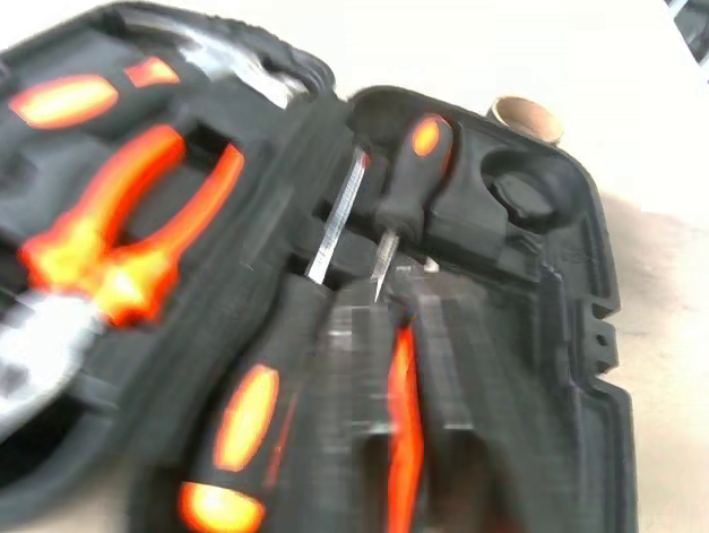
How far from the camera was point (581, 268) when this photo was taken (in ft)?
0.656

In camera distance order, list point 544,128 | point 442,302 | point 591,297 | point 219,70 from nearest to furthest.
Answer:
point 442,302 → point 591,297 → point 219,70 → point 544,128

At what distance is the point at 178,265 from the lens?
15.0cm

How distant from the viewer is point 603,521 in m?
0.135

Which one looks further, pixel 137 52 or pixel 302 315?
pixel 137 52

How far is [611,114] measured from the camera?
1.140ft

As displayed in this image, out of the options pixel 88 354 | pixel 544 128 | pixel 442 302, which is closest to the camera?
pixel 442 302

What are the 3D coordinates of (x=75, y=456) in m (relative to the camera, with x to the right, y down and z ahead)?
(-0.070, 0.048, 0.110)

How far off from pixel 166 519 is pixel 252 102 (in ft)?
0.595

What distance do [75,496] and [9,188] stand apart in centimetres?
10.7

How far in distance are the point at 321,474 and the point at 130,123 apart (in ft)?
0.589

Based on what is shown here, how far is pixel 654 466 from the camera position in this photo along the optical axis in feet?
0.579

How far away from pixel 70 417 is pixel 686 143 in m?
0.431

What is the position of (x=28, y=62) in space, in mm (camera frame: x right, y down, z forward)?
(-143, -89, 192)

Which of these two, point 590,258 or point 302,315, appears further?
point 590,258

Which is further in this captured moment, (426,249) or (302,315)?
(426,249)

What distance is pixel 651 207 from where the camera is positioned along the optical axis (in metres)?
0.286

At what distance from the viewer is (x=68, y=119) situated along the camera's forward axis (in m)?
0.175

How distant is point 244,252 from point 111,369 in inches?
2.18

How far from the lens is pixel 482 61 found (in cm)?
35.1

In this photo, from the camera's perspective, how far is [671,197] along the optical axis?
0.298m

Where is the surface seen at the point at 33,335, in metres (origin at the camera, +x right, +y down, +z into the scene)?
(-0.093, 0.020, 0.126)

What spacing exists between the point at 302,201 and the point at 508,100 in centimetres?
19.4
